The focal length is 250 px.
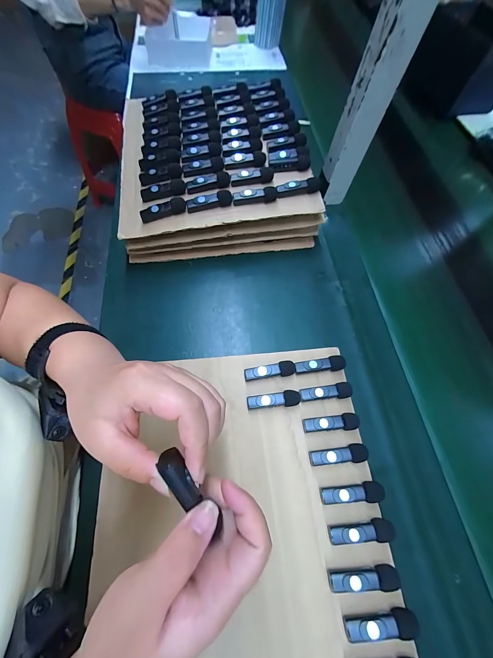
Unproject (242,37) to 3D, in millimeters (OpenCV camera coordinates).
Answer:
(-12, -808, 704)

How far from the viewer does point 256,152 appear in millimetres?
394

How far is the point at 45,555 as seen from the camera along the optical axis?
229 millimetres

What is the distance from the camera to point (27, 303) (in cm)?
27.2

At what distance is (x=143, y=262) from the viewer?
1.316ft

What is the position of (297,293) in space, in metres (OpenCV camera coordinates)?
(0.078, -0.054, 0.384)

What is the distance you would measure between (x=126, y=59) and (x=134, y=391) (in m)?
1.28

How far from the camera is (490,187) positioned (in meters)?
0.59

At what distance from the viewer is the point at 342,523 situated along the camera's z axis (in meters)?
0.26

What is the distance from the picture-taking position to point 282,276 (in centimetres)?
39.7

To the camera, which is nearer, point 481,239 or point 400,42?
point 400,42

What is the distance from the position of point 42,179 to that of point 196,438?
1.92 m

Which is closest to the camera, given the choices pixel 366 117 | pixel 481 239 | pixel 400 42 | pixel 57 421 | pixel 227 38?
pixel 57 421

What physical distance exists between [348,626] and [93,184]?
68.96 inches

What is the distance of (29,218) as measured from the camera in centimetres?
130.7

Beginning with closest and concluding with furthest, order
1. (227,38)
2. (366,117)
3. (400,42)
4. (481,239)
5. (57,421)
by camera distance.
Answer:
(57,421)
(400,42)
(366,117)
(481,239)
(227,38)

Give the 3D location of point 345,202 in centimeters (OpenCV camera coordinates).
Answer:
(17.7, -22.7, 45.5)

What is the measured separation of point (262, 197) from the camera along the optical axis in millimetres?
363

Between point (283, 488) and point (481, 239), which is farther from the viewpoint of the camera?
point (481, 239)

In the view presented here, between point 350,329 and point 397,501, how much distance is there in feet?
0.67

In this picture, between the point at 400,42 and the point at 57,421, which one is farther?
the point at 400,42

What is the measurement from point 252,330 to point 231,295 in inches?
2.55
